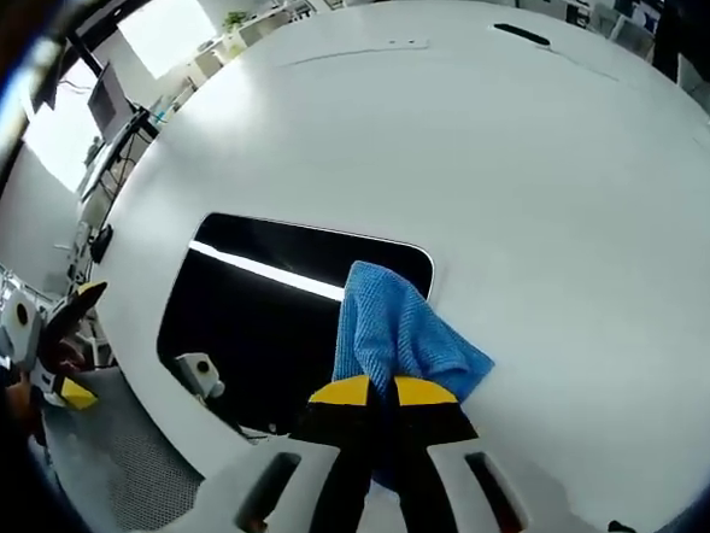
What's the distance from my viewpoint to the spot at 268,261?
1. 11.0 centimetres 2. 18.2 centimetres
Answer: 2. 18.2 centimetres
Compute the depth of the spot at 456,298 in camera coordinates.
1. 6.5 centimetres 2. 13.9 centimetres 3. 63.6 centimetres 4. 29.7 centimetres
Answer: 2. 13.9 centimetres
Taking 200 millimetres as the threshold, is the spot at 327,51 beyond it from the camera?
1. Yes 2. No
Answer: 1. Yes
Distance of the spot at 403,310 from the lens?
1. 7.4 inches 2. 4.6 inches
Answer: 2. 4.6 inches
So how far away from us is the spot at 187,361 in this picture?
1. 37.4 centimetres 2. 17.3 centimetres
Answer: 2. 17.3 centimetres
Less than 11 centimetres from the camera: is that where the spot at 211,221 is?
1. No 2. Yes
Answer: 1. No
